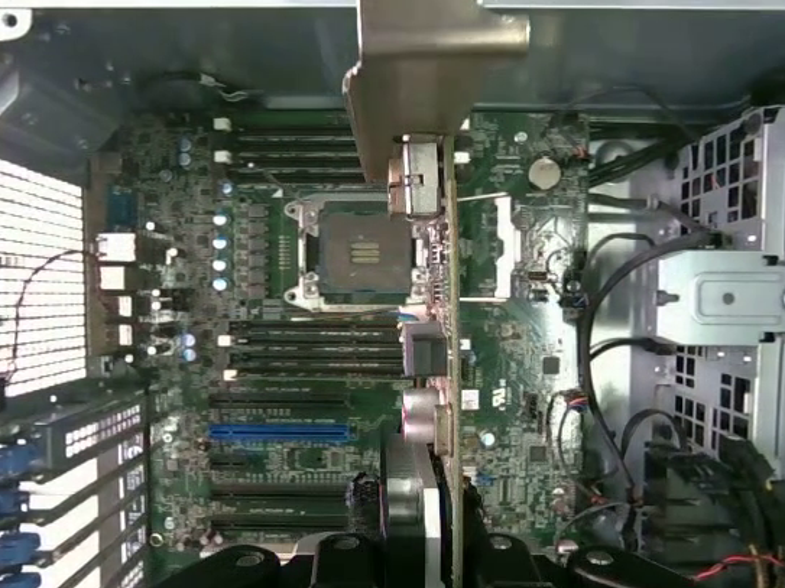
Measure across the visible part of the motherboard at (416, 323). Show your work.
Physical span ~ 28.6 cm
Opposite edges: (139, 346), (578, 311)
Apparent span = sqrt((578 - 139)**2 + (346 - 311)**2) = 440 px
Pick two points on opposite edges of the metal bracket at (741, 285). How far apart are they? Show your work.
Physical span ~ 4.7 cm
Opposite edges: (740, 345), (743, 252)
Apparent span = sqrt((743 - 740)**2 + (345 - 252)**2) = 93 px
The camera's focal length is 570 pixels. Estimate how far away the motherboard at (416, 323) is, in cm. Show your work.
Depth = focal length * physical span / apparent span = 570 * 28.6 / 440 = 37.0 cm
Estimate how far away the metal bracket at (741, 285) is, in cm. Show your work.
Depth = focal length * physical span / apparent span = 570 * 4.7 / 93 = 28.8 cm
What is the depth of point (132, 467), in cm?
35.3
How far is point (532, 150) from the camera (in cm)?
36.2
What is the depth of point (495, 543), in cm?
11.1
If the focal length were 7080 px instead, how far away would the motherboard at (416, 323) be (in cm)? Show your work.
Depth = focal length * physical span / apparent span = 7080 * 28.6 / 440 = 460.2 cm
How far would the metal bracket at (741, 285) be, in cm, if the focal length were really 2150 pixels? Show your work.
Depth = focal length * physical span / apparent span = 2150 * 4.7 / 93 = 108.7 cm
